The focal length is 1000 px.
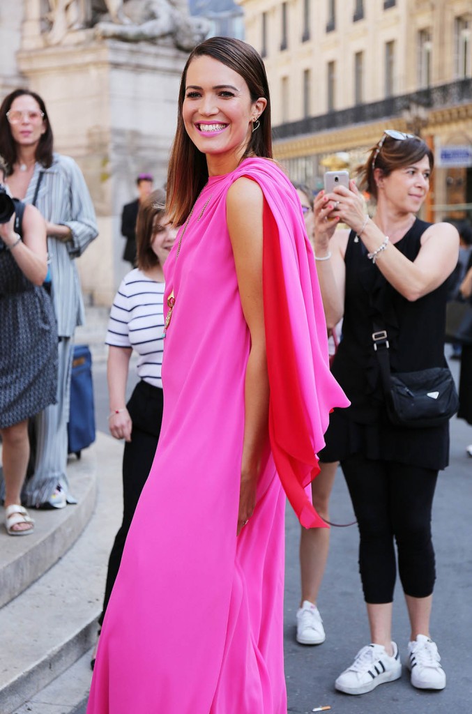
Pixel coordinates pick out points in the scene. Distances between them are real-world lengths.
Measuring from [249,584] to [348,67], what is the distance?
54.8 meters

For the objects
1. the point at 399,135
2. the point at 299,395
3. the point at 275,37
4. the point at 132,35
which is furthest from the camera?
the point at 275,37

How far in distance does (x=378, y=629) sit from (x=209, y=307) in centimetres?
190

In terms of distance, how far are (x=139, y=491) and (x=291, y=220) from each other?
63.7 inches

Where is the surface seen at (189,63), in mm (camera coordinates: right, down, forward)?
(-117, -744, 2549)

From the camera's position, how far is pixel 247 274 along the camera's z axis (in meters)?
2.40

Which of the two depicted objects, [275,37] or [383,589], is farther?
[275,37]

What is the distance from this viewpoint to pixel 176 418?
8.18 ft

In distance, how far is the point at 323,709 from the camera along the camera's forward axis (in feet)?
12.0

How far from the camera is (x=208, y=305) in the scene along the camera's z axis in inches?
97.1

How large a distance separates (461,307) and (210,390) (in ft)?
40.0

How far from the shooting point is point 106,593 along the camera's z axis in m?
3.75

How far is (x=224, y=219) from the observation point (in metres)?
2.44

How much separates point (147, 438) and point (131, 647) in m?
1.49

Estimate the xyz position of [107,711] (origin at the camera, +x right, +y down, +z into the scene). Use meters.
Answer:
(-0.32, 0.89, 2.51)

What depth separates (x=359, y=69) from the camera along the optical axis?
5412 cm

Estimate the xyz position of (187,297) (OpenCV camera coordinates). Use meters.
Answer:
(-0.12, -0.15, 2.49)

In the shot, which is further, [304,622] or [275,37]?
[275,37]

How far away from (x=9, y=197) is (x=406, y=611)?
100 inches

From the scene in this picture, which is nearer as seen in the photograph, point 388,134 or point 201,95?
point 201,95

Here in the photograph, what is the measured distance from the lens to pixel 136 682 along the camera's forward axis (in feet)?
7.82

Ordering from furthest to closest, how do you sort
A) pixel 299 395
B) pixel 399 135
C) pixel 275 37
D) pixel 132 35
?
pixel 275 37
pixel 132 35
pixel 399 135
pixel 299 395

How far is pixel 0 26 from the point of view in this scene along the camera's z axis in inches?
412
